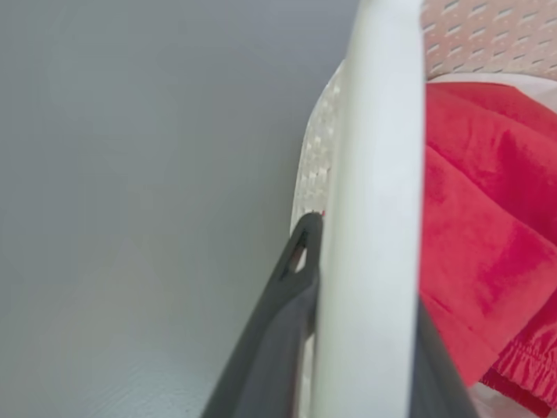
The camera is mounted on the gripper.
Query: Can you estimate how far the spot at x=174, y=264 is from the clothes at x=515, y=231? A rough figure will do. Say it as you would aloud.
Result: One hundred fifty-three millimetres.
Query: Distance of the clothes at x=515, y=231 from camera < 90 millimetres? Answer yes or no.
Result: No.
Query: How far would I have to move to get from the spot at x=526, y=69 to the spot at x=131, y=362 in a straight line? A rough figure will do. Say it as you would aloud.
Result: Two hundred forty millimetres.
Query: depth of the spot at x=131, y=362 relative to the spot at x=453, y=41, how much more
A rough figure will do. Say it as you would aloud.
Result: Forty millimetres.
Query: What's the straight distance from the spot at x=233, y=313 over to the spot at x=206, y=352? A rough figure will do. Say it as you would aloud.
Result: Twenty-four millimetres.
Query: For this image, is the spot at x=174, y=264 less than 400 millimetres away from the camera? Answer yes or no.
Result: Yes.
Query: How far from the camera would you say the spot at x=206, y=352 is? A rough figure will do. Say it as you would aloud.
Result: Two hundred two millimetres.
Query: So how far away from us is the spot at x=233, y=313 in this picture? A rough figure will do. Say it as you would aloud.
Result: Two hundred two millimetres.
